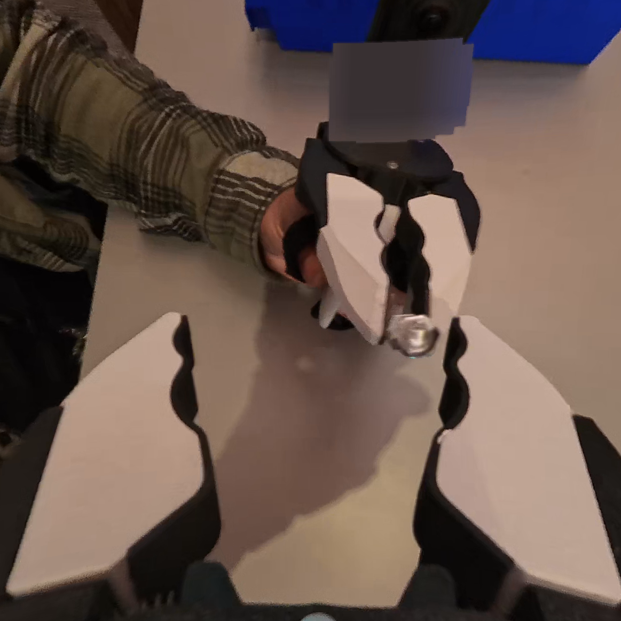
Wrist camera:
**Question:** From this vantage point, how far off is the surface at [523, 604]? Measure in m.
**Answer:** 0.056 metres.

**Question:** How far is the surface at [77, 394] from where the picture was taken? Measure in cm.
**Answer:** 9.1 centimetres.

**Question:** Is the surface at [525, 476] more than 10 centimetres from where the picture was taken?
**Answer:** No.

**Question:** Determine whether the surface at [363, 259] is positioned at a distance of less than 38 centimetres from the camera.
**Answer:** Yes.

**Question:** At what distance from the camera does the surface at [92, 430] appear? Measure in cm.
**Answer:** 8.1 centimetres.

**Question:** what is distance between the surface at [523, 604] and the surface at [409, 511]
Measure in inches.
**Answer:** 11.6 inches.

